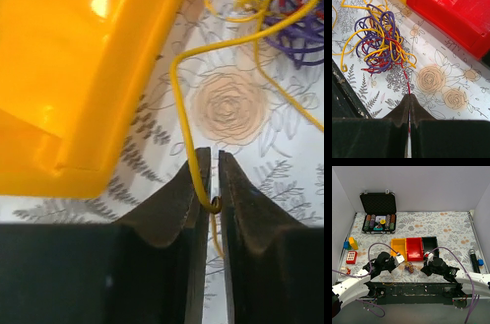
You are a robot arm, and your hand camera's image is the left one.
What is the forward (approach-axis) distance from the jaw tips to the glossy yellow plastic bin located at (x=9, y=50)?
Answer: Looking down the gripper's axis, the fingertips are behind the glossy yellow plastic bin located at (x=9, y=50) by 85 mm.
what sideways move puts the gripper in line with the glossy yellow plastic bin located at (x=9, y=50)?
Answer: To line the gripper up with the glossy yellow plastic bin located at (x=9, y=50), it needs to move 118 mm to the left.
